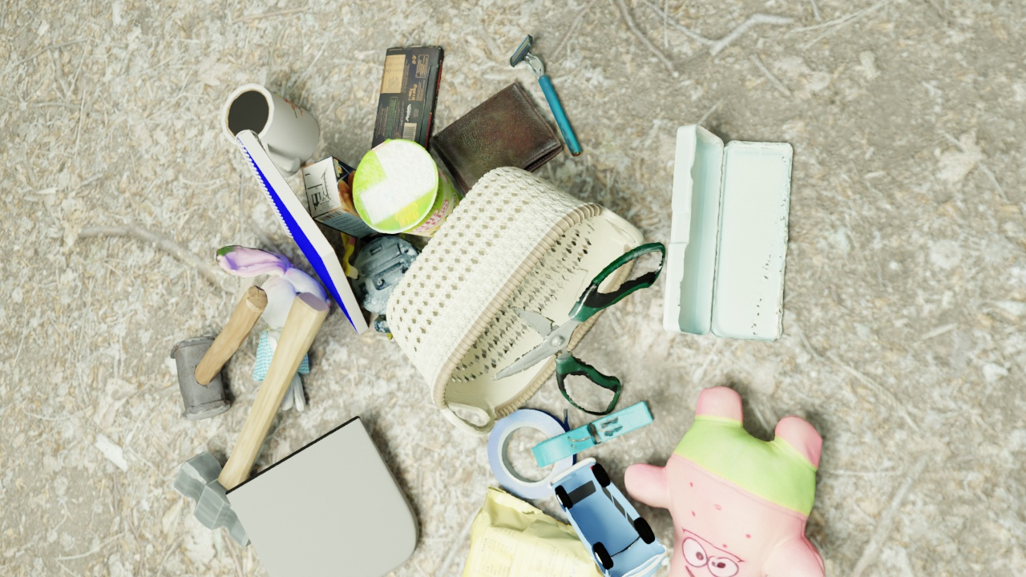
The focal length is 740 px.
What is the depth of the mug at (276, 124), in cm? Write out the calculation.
Edges: (228, 98), (312, 154)
True size parallel to the image plane ≈ 12.2 cm
Size in the image = √((312 - 228)² + (154 - 98)²) = 101 px
Depth = focal length · true size / size in the image = 740 · 12.2 / 101 = 89.4 cm
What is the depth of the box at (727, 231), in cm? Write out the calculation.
Edges: (737, 140), (723, 337)
True size parallel to the image plane ≈ 18.9 cm
Size in the image = √((737 - 723)² + (337 - 140)²) = 197 px
Depth = focal length · true size / size in the image = 740 · 18.9 / 197 = 71.0 cm
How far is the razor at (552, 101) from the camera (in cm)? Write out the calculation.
Edges: (522, 41), (574, 156)
True size parallel to the image plane ≈ 13.9 cm
Size in the image = √((574 - 522)² + (156 - 41)²) = 126 px
Depth = focal length · true size / size in the image = 740 · 13.9 / 126 = 81.6 cm
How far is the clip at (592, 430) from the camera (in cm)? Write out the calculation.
Edges: (534, 457), (649, 409)
True size parallel to the image plane ≈ 12.0 cm
Size in the image = √((649 - 534)² + (457 - 409)²) = 125 px
Depth = focal length · true size / size in the image = 740 · 12.0 / 125 = 71.0 cm
